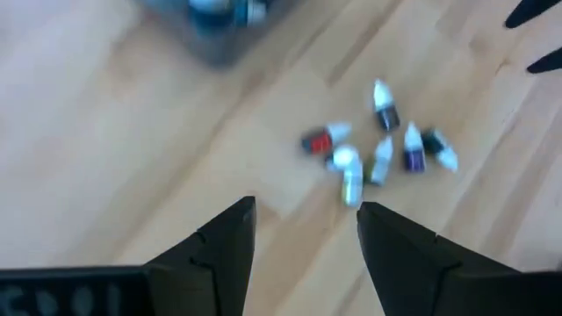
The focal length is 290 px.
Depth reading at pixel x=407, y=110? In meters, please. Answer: 0.312 meters
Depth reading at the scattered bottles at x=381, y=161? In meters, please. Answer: 0.273 meters
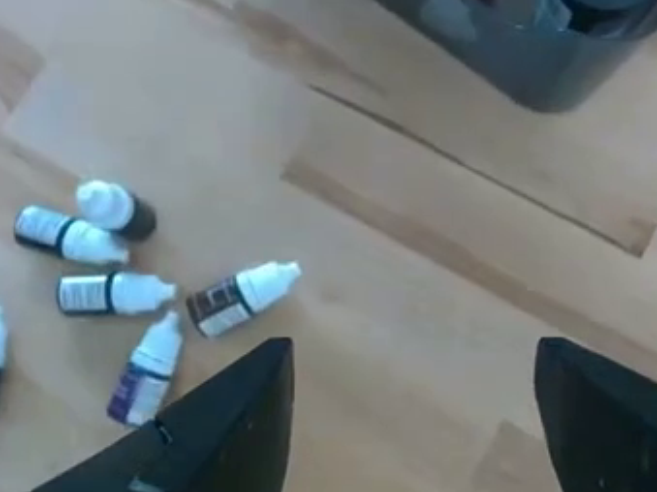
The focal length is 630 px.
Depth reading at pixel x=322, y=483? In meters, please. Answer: 0.256 meters
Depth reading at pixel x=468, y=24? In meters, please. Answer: 0.254 meters
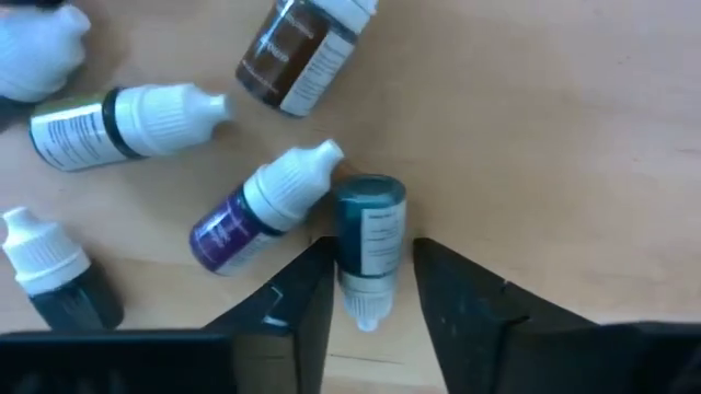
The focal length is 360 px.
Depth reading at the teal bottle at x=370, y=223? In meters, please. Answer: 0.088 meters
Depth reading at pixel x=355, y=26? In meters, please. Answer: 0.072 meters
